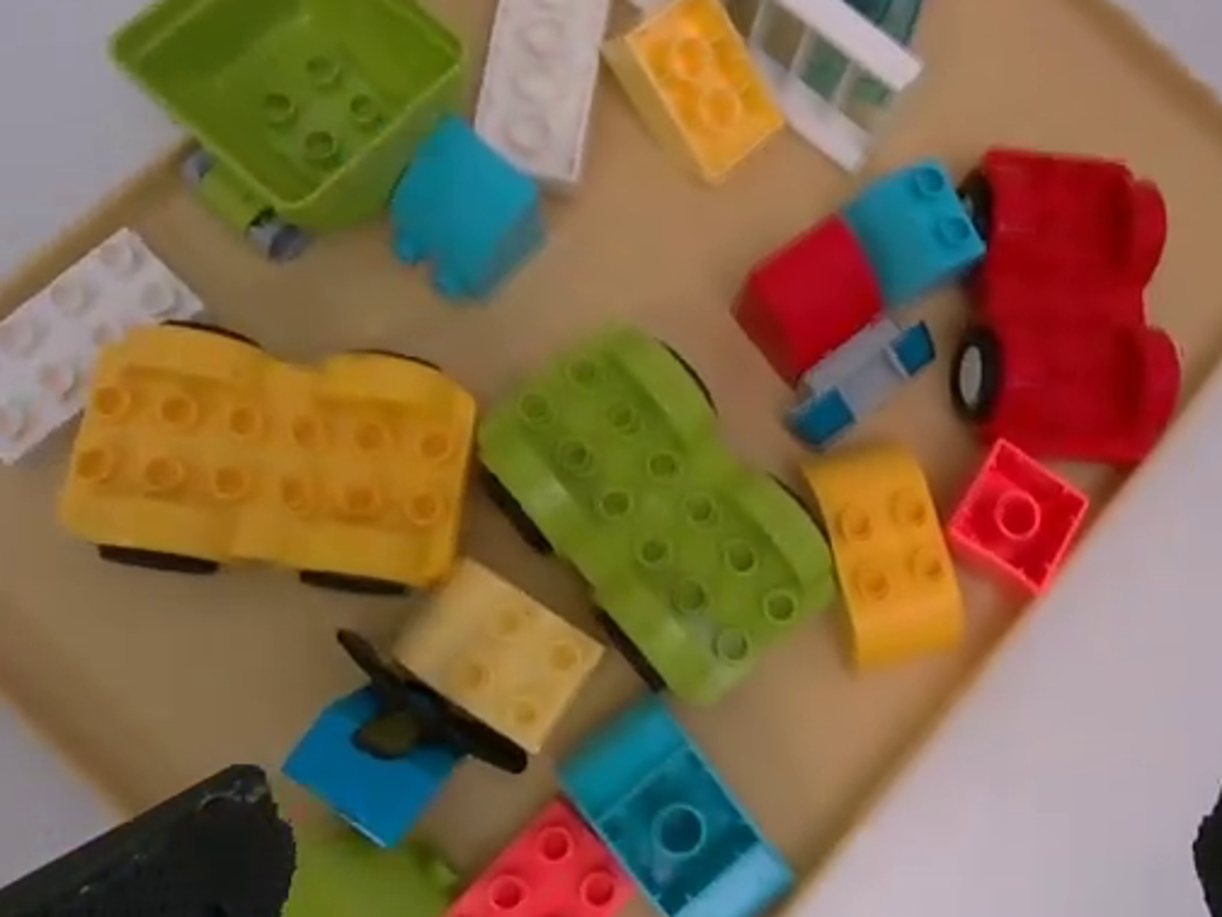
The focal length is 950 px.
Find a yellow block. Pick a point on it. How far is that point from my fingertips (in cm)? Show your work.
Where the fingertips would meet: at (740, 826), depth ≈ 9.5 cm
Yellow block: at (874, 496), depth ≈ 26.4 cm
Ahead = object depth − fingertip depth = 26.4 − 9.5 = 16.9 cm
Right of the fingertips ≈ 3.8 cm
Down from the fingertips ≈ -3.1 cm
Total distance = √(ahead² + right² + down²) = √(16.9² + 3.8² + (-3.1)²) = 17.6 cm
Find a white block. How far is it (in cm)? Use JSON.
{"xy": [18, 386], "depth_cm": 24.6}
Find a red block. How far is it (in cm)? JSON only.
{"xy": [551, 891], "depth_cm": 24.0}
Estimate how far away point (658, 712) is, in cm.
24.6
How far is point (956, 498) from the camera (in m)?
0.272
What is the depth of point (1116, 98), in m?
0.322
